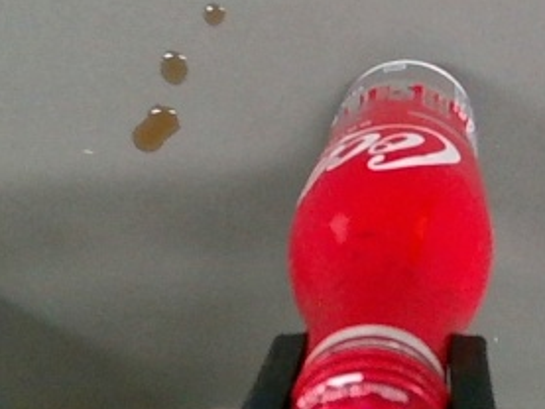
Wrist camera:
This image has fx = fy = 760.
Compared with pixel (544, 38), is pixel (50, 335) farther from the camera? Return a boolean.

True

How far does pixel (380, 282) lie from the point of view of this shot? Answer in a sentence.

The distance between the camera and pixel (380, 282) comes out to 15.7 cm.

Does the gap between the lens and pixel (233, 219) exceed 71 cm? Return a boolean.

False

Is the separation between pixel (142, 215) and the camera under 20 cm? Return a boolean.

False

